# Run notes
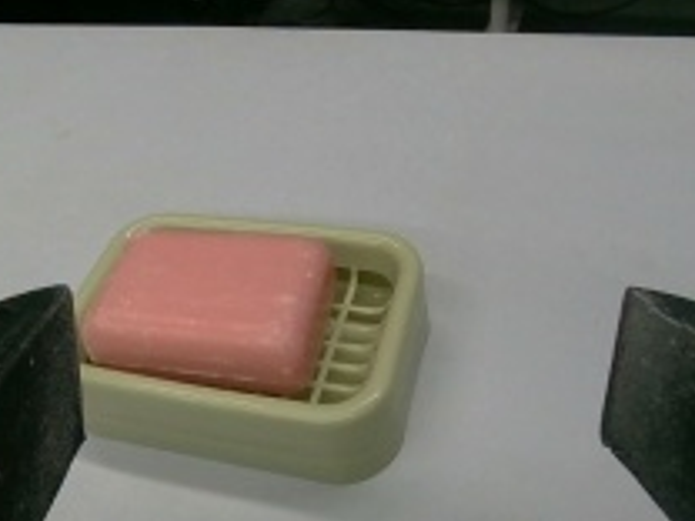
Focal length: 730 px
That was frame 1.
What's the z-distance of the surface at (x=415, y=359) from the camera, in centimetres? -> 25.2 cm
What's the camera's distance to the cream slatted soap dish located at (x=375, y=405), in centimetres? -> 21.4 cm
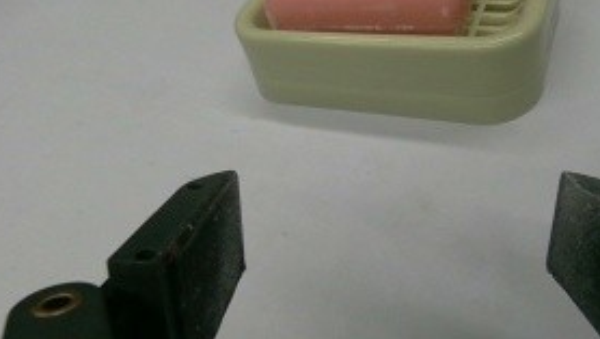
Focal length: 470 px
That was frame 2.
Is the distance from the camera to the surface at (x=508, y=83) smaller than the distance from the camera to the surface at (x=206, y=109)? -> Yes
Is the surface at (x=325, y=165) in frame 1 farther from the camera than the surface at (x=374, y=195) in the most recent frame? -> Yes
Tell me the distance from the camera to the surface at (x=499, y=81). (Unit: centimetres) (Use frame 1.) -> 38.5 cm
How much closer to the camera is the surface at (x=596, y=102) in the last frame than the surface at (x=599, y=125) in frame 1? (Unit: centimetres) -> 19.4 cm
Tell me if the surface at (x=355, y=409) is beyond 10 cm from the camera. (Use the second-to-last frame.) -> Yes
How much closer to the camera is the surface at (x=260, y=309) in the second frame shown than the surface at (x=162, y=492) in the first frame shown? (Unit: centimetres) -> 8.5 cm
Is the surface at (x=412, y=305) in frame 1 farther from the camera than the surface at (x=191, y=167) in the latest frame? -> Yes
